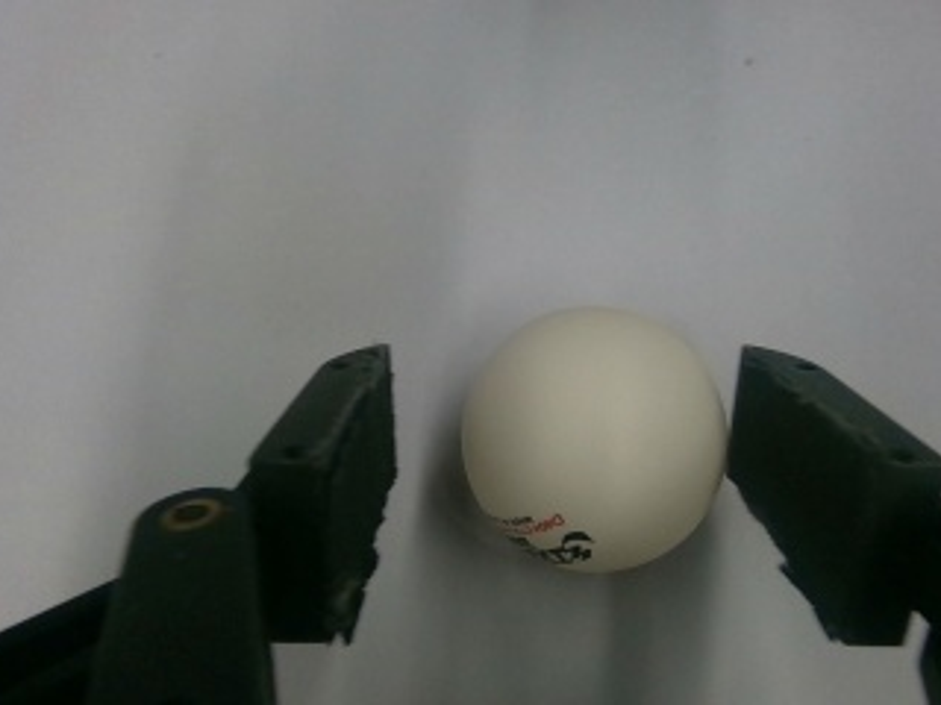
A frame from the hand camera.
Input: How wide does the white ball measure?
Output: 3.2 cm
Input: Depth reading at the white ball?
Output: 7.4 cm
